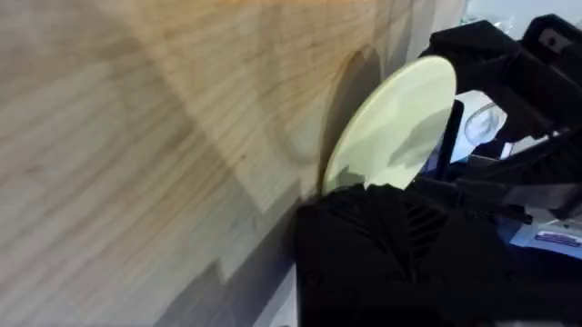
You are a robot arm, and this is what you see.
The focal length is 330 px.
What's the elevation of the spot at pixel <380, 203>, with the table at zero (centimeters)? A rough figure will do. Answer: 4 cm
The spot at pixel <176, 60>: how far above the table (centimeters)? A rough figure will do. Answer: 0 cm
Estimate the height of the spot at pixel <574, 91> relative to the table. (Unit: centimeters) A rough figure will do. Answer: 12 cm
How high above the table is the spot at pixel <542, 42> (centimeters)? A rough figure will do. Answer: 10 cm
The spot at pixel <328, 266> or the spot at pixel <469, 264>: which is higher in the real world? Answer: the spot at pixel <469, 264>
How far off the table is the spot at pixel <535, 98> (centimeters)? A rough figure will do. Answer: 10 cm
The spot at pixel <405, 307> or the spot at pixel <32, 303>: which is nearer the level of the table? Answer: the spot at pixel <32, 303>
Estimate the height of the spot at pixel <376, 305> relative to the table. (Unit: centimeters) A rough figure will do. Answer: 5 cm
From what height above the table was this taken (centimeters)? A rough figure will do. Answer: 6 cm
